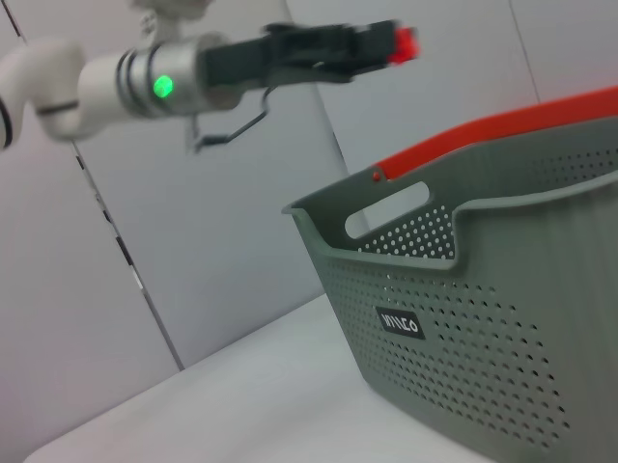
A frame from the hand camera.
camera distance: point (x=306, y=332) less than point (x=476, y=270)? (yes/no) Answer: no
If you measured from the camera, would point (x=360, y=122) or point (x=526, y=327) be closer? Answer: point (x=526, y=327)
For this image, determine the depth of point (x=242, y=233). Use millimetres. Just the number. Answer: 881
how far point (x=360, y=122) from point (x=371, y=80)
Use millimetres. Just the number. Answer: 78
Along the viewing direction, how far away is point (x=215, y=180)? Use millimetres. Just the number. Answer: 863
